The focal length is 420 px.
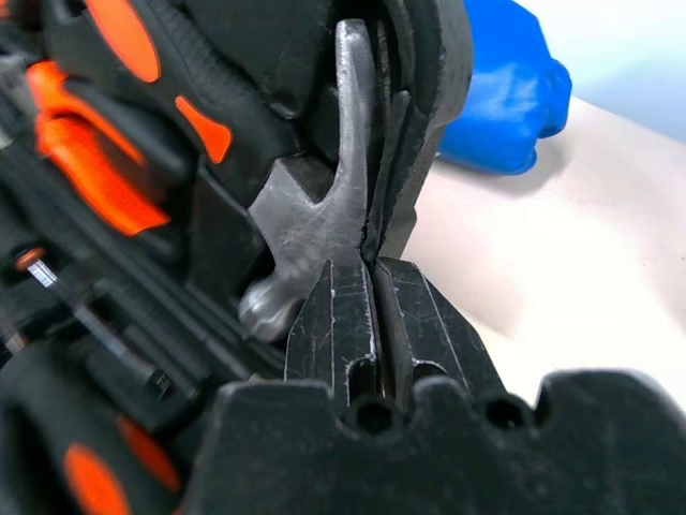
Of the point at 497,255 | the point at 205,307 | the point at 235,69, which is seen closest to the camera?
the point at 235,69

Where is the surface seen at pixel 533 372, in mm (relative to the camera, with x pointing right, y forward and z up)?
(92, 201, -57)

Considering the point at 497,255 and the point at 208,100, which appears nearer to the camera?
the point at 208,100

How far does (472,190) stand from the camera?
29.3cm

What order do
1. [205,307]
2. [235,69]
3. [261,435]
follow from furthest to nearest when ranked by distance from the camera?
1. [205,307]
2. [235,69]
3. [261,435]

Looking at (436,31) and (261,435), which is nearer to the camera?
(261,435)

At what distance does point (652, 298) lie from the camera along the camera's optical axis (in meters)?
0.251

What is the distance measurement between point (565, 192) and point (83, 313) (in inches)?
12.31

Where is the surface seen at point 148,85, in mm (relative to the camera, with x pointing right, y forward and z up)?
(-58, 129, 51)

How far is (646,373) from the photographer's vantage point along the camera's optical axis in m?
0.214

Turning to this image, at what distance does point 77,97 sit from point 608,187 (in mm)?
350

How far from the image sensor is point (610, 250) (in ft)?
0.903

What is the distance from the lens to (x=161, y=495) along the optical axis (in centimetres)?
12.6

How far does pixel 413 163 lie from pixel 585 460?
62 millimetres

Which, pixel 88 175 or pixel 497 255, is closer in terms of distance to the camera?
pixel 88 175

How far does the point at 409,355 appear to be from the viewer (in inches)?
2.61

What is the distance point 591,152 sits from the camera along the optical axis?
36.3 cm

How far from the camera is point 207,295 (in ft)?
0.533

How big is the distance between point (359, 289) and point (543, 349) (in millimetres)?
167

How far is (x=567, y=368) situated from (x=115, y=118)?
22.3 cm

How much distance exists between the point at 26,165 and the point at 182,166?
0.112 meters

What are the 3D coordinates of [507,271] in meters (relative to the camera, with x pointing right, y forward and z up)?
(0.097, 0.245, -0.010)

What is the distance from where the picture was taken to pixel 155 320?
161 millimetres
